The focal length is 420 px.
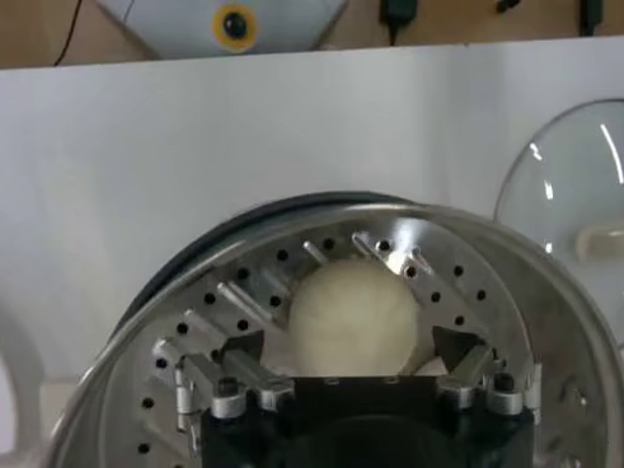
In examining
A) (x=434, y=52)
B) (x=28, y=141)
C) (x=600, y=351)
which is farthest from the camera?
(x=434, y=52)

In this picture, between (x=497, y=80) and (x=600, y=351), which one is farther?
(x=497, y=80)

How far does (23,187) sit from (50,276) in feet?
0.246

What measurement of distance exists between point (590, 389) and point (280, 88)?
0.323 m

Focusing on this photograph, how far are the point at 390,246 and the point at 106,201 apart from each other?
9.64 inches

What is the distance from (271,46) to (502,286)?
2.384 feet

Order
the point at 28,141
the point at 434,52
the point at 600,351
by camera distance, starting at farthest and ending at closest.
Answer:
1. the point at 434,52
2. the point at 28,141
3. the point at 600,351

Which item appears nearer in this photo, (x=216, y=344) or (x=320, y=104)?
(x=216, y=344)

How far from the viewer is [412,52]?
39.5cm

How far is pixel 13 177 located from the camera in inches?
13.55

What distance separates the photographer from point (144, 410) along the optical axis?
239mm

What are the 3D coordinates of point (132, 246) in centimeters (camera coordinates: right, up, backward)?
(-15.4, -1.1, -36.8)

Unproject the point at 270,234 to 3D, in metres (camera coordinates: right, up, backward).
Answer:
(-0.020, 0.000, -0.202)

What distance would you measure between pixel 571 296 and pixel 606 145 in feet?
1.100

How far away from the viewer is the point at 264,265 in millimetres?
238

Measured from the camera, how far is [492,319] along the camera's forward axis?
0.275m

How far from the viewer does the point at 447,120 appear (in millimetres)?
409

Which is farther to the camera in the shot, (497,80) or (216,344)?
(497,80)

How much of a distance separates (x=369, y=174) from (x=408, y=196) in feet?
0.151

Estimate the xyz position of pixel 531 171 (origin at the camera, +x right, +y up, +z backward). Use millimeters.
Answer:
(233, 67, -431)

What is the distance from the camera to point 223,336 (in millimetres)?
246

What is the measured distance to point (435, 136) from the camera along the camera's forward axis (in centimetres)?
40.8

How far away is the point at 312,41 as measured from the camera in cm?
85.1
